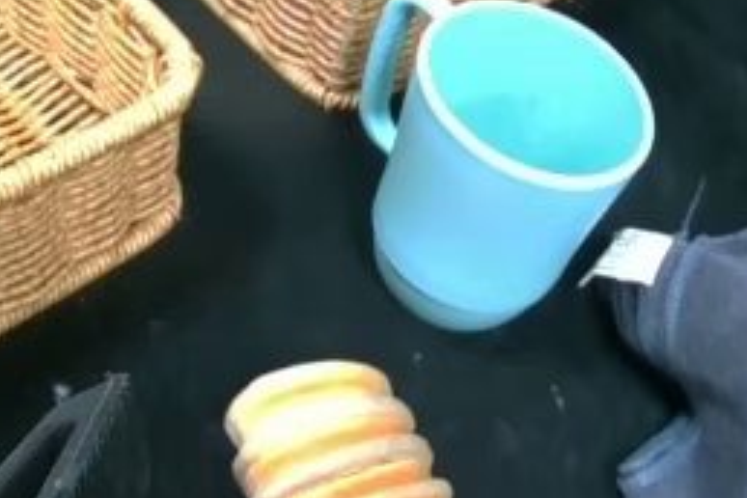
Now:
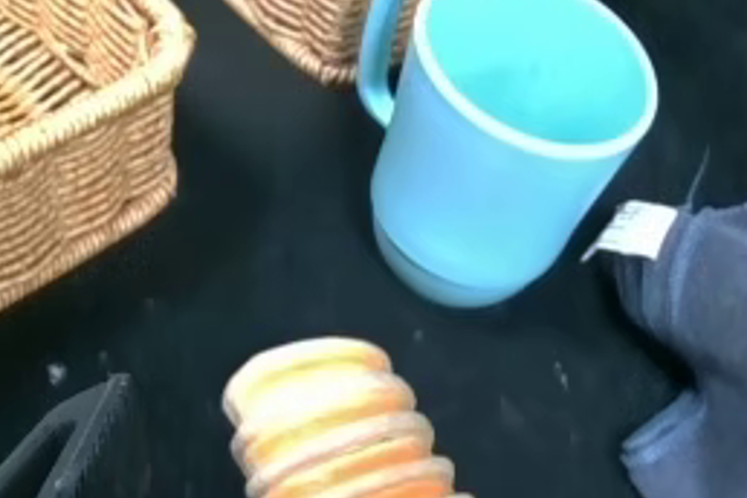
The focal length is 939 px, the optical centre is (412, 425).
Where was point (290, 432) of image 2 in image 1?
[292, 454]
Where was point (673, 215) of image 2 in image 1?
[669, 243]
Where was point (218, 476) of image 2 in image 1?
[220, 497]
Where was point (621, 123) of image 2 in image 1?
[618, 153]
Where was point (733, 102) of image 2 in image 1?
[729, 131]
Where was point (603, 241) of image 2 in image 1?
[600, 268]
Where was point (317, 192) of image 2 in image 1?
[319, 216]
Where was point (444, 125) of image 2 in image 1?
[445, 154]
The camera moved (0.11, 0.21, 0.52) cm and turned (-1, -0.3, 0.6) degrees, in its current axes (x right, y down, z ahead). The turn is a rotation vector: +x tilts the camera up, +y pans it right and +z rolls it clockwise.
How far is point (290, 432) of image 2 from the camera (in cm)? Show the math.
In image 1: (292, 454)
Lens distortion: small
With the camera's turn undone = (292, 454) rotated by (1, 0.3, -0.6) degrees = (297, 439)
Disparity in x = 297 - 290 = 7 px, too small to triangulate
Estimated depth ≈ 27.4 cm
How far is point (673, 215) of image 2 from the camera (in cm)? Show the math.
In image 1: (669, 243)
Lens distortion: small
With the camera's turn undone = (669, 243) rotated by (1, 0.3, -0.6) degrees = (673, 223)
Disparity in y = 223 - 215 = 8 px, too small to triangulate
Estimated depth ≈ 35.0 cm
